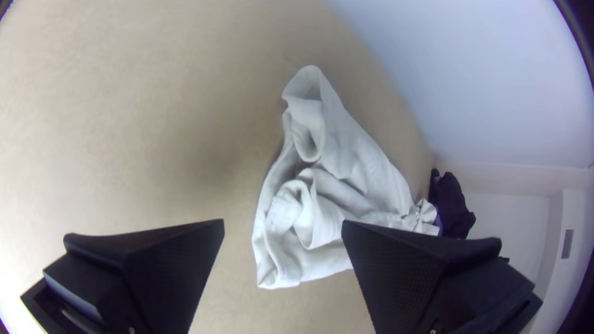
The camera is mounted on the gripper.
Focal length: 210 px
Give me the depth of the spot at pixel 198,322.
13.0 centimetres.
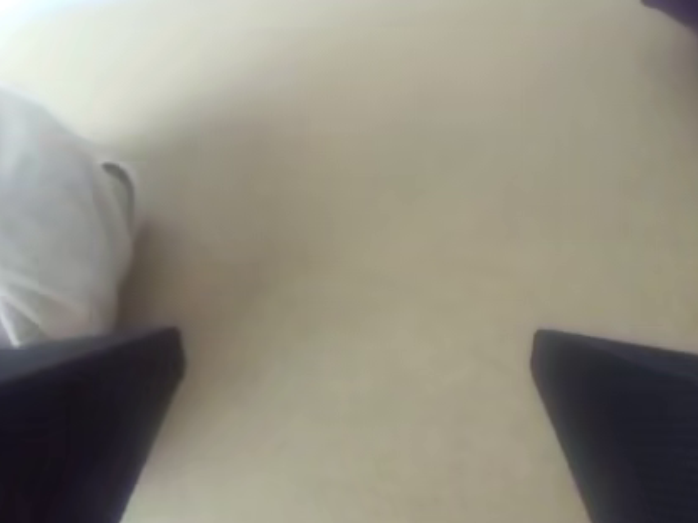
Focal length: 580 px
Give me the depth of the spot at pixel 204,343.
26.4 centimetres.
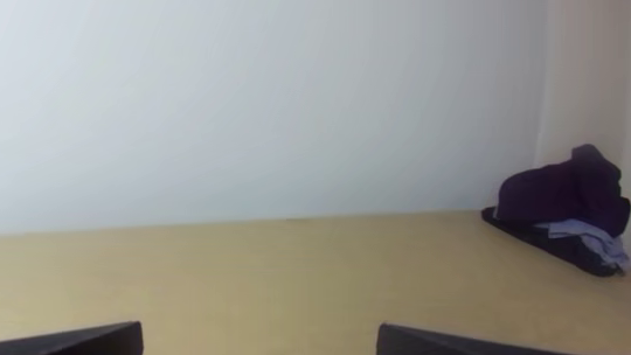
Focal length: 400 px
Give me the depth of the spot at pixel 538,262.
59.1 centimetres.
